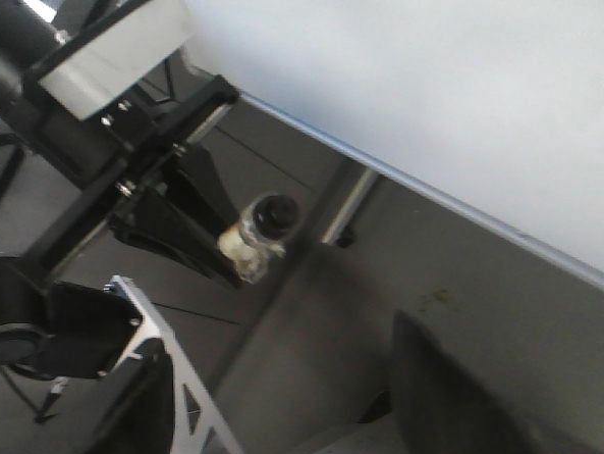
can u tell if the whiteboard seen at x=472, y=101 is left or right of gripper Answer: To center on the whiteboard seen at x=472, y=101, the arm must translate right.
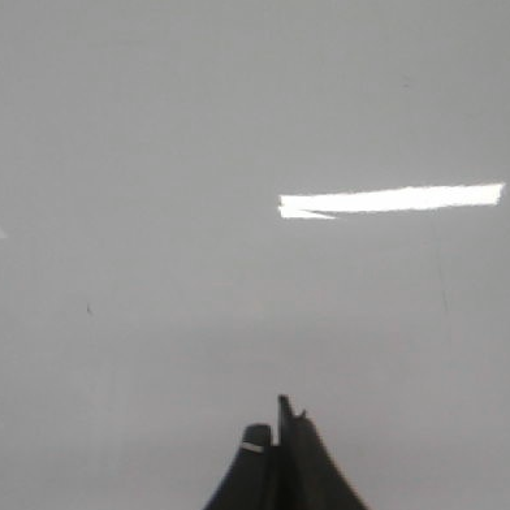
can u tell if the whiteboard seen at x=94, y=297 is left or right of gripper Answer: To center on the whiteboard seen at x=94, y=297, the arm must translate left.
